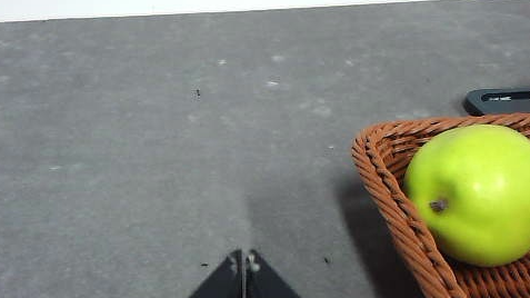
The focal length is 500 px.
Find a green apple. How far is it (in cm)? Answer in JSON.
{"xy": [482, 195], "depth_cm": 23.6}
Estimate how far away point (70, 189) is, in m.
0.371
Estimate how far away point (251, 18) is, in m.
0.711
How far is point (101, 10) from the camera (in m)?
0.718
